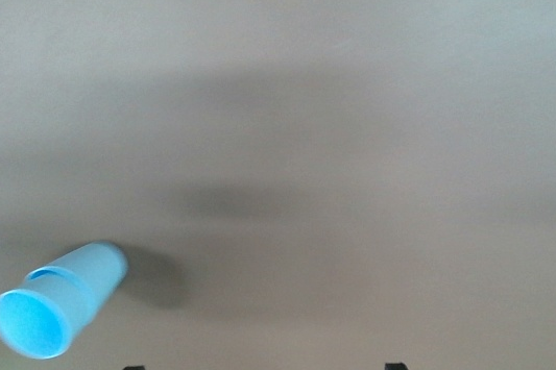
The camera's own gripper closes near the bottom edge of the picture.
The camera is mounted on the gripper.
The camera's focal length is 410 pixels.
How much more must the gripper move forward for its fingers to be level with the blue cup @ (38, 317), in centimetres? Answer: About 21.6 cm, forward only.
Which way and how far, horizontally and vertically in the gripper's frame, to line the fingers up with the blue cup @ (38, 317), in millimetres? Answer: The gripper should go 233 mm left and 56 mm down.
